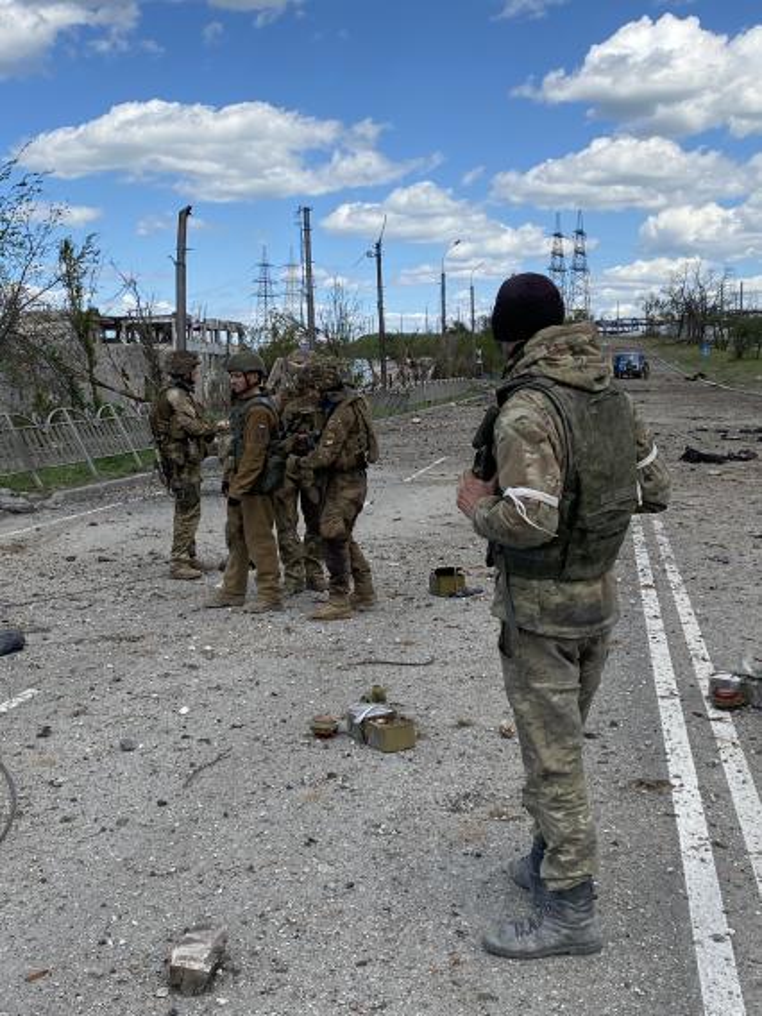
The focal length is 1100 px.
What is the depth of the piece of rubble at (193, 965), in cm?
319.1
